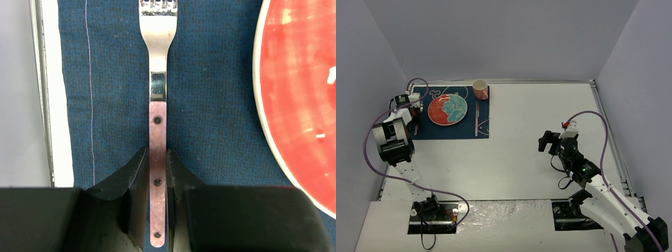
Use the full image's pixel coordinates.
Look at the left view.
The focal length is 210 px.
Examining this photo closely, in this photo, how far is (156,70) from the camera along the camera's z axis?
13.2cm

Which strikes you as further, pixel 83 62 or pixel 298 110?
pixel 83 62

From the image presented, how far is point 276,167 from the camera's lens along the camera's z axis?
0.14m

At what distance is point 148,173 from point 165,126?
0.03 m

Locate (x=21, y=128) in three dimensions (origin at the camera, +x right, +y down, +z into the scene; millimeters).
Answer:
(-119, 0, 167)

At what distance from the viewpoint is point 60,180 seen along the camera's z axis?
6.80 inches

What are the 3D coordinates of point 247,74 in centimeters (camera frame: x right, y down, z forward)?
(5.2, -3.5, 12.9)

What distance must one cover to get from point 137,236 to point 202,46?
0.369 feet

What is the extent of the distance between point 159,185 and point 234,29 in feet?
0.37

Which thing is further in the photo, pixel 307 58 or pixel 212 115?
pixel 212 115

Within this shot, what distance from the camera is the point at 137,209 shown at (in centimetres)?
9.1

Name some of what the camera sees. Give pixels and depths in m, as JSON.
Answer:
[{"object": "red plate", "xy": [299, 94], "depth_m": 0.116}, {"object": "blue placemat", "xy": [210, 105], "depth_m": 0.137}, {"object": "fork", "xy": [157, 89], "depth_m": 0.135}]

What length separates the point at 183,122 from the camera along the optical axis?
5.62 inches

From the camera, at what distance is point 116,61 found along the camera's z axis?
0.452 feet

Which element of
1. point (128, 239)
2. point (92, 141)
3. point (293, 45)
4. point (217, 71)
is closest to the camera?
point (128, 239)

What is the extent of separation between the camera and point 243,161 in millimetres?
144

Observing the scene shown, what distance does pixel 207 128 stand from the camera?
14.2 centimetres

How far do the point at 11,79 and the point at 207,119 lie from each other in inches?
6.04
